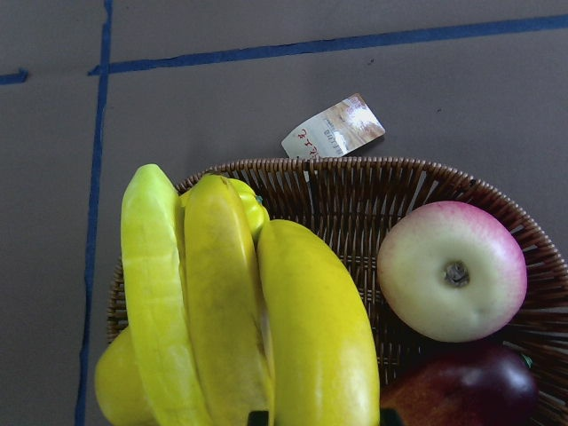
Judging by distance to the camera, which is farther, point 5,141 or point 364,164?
point 5,141

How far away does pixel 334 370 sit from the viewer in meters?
0.138

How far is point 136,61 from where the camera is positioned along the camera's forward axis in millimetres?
375

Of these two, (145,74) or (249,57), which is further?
(145,74)

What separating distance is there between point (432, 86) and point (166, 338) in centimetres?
25.7

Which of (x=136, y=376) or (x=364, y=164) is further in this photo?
(x=364, y=164)

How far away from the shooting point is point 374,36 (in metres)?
0.324

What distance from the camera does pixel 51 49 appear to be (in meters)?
0.399

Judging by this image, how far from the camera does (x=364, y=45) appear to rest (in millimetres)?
326

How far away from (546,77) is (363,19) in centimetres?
14.2

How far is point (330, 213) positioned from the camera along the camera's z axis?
30.5 centimetres

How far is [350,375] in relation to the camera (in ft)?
0.450

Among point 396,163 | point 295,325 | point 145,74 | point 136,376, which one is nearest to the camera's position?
point 295,325

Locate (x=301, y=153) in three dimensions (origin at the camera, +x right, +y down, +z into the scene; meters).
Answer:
(0.013, -0.045, 0.323)

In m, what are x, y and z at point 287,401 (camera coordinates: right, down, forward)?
(0.001, 0.063, 0.137)

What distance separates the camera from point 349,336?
14.6cm

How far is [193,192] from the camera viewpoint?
206 mm

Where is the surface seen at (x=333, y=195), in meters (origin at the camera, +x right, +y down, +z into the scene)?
(0.035, -0.012, 0.296)

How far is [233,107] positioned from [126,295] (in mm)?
202

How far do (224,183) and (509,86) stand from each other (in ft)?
0.750

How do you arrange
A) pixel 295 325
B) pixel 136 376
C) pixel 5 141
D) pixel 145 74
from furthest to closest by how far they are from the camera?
pixel 5 141 > pixel 145 74 > pixel 136 376 > pixel 295 325

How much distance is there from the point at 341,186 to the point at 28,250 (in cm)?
29.8

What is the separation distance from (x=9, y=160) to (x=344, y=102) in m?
0.326
